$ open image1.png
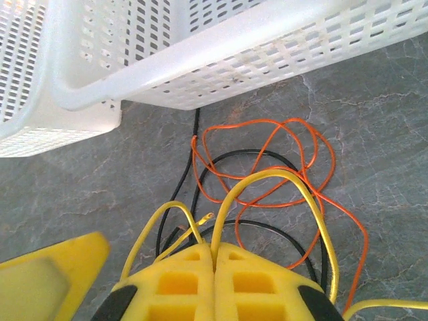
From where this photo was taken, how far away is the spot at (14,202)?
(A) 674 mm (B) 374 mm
(B) 374 mm
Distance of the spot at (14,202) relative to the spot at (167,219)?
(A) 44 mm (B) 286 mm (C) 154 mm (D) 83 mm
(B) 286 mm
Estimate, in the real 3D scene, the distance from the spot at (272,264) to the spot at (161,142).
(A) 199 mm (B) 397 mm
(A) 199 mm
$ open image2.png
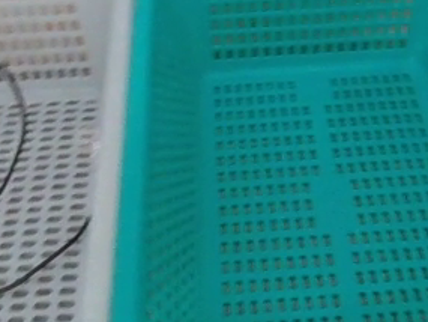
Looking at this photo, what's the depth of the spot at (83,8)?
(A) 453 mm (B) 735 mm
(A) 453 mm
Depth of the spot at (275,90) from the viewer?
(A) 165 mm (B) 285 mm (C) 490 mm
(C) 490 mm
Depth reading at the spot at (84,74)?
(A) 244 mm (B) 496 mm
(B) 496 mm
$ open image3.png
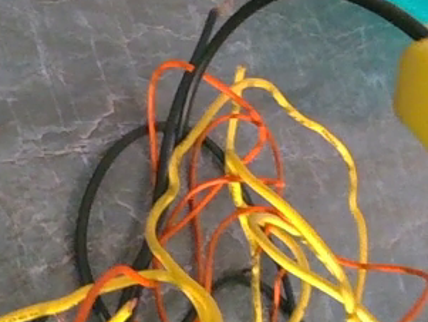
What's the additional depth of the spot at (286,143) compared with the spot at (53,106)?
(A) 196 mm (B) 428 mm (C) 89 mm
(C) 89 mm
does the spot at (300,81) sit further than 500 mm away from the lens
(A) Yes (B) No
(B) No
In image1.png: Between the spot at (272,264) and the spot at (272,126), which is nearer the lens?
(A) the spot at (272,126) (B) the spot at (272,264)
(B) the spot at (272,264)
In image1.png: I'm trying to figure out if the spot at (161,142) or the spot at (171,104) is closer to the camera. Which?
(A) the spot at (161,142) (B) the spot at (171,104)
(B) the spot at (171,104)
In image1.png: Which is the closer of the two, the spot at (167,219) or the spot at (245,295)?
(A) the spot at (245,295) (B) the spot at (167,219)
(A) the spot at (245,295)
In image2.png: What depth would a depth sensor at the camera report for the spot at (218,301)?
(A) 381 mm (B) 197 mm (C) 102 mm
(A) 381 mm
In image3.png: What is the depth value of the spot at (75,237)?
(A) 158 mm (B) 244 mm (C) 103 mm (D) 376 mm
(A) 158 mm
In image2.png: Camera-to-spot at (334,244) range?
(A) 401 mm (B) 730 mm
(A) 401 mm
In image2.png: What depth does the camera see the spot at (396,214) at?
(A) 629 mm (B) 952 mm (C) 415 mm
(C) 415 mm
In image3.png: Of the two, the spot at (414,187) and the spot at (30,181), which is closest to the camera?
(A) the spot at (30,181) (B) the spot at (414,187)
(A) the spot at (30,181)
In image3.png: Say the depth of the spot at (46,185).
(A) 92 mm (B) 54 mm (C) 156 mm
(C) 156 mm
